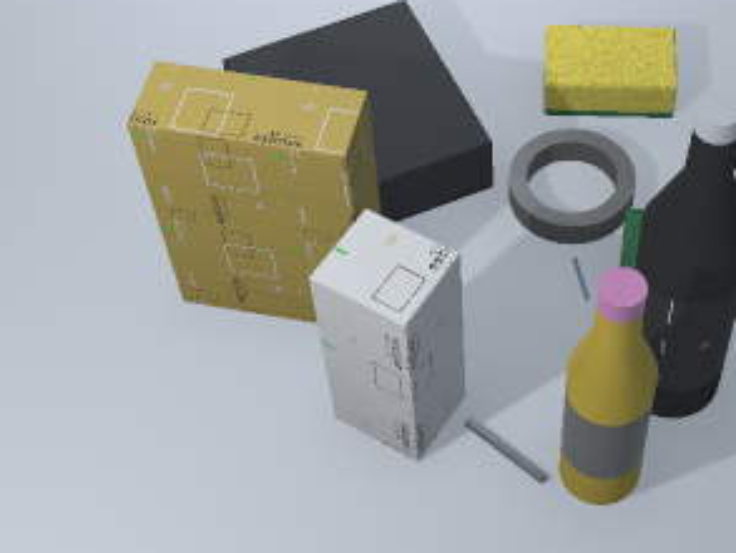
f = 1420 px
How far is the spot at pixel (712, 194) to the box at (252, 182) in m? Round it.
Approximately 0.32 m.

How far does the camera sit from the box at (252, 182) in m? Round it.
Approximately 1.00 m.

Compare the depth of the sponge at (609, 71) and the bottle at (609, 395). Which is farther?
The sponge.

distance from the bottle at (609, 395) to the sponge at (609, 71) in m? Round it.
Approximately 0.41 m.

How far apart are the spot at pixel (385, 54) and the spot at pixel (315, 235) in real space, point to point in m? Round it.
Approximately 0.25 m.

